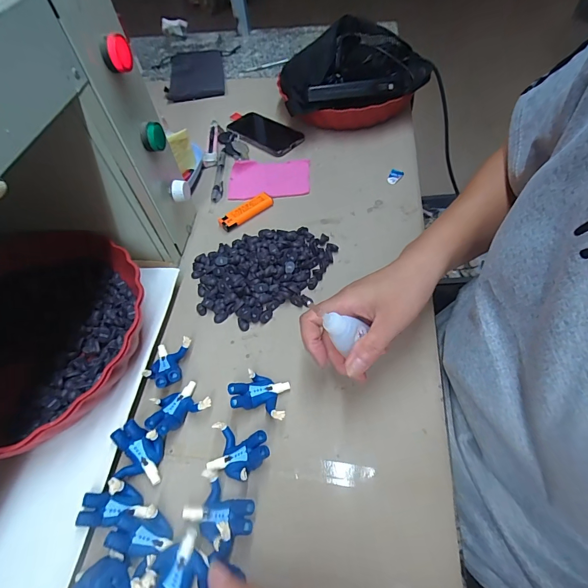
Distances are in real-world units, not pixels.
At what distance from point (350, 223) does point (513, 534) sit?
362 mm

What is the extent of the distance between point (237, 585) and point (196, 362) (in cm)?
19.9

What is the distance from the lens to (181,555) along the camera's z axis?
0.26 metres

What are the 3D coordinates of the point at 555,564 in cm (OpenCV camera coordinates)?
(21.1, 21.8, 28.5)

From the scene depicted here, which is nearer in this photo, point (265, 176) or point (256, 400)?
point (256, 400)

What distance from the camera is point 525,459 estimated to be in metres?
0.25

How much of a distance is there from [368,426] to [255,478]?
0.11 metres

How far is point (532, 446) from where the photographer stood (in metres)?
0.25

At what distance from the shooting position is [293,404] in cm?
33.7

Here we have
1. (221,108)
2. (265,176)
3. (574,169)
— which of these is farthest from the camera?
(221,108)

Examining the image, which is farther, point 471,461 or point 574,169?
point 471,461

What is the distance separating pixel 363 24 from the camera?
2.227 feet

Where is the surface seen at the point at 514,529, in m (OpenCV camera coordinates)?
(0.184, 0.195, 0.294)

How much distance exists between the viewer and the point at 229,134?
61.9 centimetres

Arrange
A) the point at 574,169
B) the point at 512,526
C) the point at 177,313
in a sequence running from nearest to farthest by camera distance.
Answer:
the point at 574,169 < the point at 512,526 < the point at 177,313

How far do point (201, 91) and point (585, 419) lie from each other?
792 mm

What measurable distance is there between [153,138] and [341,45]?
50.0 cm

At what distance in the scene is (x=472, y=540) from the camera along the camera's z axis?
320 mm

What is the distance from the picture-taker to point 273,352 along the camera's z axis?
374 mm

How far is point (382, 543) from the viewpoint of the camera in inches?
10.64

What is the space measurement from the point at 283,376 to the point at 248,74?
2.421 feet

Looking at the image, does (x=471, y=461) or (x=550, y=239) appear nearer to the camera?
(x=550, y=239)

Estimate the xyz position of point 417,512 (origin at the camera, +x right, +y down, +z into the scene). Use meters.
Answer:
(0.098, 0.174, 0.281)
